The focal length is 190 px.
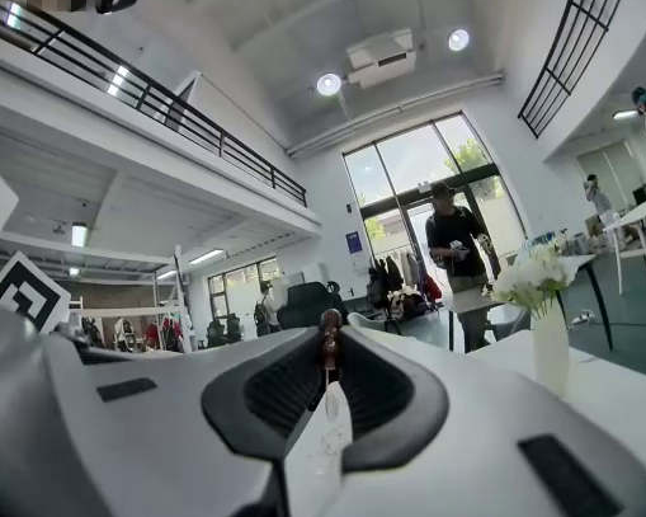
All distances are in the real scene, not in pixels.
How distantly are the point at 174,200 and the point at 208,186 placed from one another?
844 mm

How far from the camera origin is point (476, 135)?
3.293 meters

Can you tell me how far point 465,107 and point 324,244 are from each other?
16.533ft

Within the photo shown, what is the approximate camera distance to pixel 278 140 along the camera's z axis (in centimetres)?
440.0

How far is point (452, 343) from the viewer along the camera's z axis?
1451 mm

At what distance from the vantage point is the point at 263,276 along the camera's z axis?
212.84 inches

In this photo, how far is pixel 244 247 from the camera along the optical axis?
16.725 feet

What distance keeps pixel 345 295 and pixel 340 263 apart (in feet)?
2.359

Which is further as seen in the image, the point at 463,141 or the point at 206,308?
the point at 206,308

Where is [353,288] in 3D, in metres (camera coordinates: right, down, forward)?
(0.664, 0.674, 4.163)

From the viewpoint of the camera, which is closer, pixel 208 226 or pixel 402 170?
pixel 208 226

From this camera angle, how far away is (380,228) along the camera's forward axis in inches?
167.23

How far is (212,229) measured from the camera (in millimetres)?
3345

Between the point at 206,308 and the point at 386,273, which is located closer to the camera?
the point at 386,273

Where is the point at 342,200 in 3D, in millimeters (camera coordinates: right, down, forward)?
(462, -1417, 4482)

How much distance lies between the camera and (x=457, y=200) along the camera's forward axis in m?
3.602

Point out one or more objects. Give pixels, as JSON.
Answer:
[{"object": "spoon", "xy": [329, 328]}]

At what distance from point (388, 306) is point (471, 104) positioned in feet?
17.474
